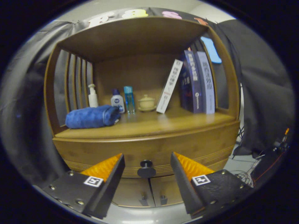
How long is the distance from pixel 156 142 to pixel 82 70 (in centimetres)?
50.1

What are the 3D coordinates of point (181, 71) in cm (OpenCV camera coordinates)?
(13.8, -20.0, 39.4)

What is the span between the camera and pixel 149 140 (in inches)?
7.49

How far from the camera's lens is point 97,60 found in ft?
1.56

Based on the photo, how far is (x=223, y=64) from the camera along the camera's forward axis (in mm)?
212

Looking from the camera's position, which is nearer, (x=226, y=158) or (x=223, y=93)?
(x=226, y=158)

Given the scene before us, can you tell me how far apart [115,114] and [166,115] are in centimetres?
17.3

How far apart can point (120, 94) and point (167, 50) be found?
38.6 cm

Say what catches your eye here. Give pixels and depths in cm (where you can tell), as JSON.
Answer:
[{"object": "lidded cup", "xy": [147, 102], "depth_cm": 43.5}, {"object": "countertop", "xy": [162, 123], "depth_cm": 26.1}, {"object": "pump bottle", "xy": [92, 96], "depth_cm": 42.4}, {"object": "rolled blue towel", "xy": [92, 117], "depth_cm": 25.4}, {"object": "round dark knob", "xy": [146, 169]}]

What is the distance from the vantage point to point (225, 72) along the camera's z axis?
220 mm

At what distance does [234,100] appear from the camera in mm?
207

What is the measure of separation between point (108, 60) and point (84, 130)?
1.586 ft

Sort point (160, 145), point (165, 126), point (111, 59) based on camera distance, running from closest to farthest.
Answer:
point (160, 145) < point (165, 126) < point (111, 59)

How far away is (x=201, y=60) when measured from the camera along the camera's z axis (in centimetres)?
27.1

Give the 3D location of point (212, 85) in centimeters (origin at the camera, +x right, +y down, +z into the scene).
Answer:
(20.8, -10.2, 28.0)

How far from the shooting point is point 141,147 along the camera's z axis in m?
0.19

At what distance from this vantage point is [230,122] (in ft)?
0.68

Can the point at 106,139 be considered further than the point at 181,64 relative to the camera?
No
